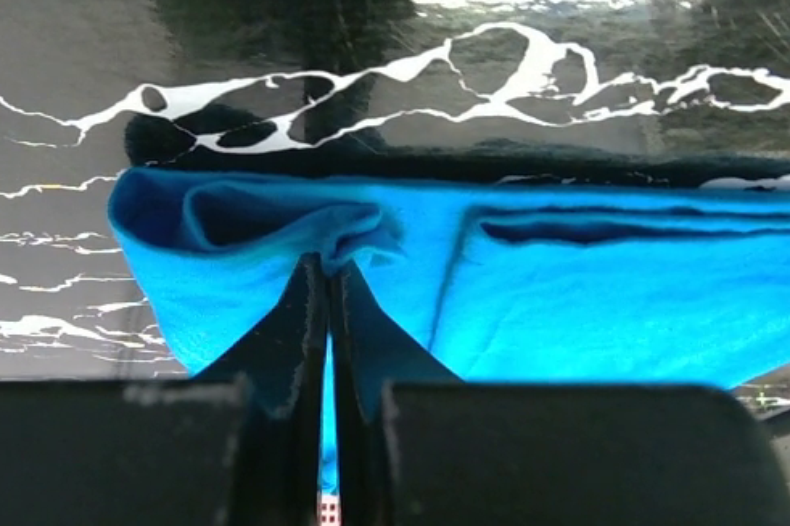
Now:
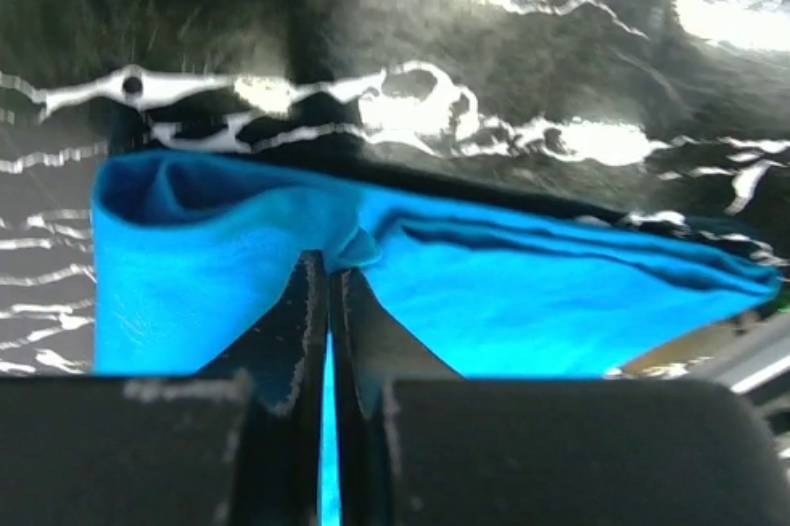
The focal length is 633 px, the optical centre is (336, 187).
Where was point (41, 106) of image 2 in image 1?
[72, 128]
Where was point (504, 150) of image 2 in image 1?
[648, 109]
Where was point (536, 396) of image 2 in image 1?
on the gripper
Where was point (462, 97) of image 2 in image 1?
[570, 54]
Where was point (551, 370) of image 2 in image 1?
[760, 336]
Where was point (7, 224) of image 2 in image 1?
[98, 234]
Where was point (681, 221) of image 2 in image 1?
out of view
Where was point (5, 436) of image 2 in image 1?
on the gripper
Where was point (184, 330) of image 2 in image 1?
hidden
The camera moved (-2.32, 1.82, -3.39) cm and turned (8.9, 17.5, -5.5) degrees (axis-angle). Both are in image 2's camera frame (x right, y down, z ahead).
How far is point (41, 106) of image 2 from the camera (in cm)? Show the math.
Match in image 1: (72, 128)
Lens distortion: small
With the camera's turn undone = (72, 128) rotated by (-8.9, -17.5, 5.5) degrees = (-191, 185)
Parallax in x = -191 − 41 = -232 px
Pixels from centre = -191 − 336 = -527 px
Depth = (focal length × move right − pixels from centre × move ahead) ÷ parallax = (633 × (-2.32) − (-527) × (-3.39)) ÷ (-232) = (-1468.56 − 1786.53) ÷ (-232) = -3255.09 ÷ (-232) = 14.0 cm
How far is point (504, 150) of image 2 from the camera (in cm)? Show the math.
Match in image 1: (648, 109)
Lens distortion: small
With the camera's turn undone = (648, 109) rotated by (-8.9, -17.5, 5.5) degrees = (433, 230)
Parallax in y = 230 − 150 = 80 px
Pixels from centre = 230 − 187 = 43 px
Depth = (focal length × move down − pixels from centre × move ahead) ÷ parallax = (633 × 1.82 − 43 × (-3.39)) ÷ 80 = (1152.06 − (-145.77)) ÷ 80 = 1297.83 ÷ 80 = 16.2 cm
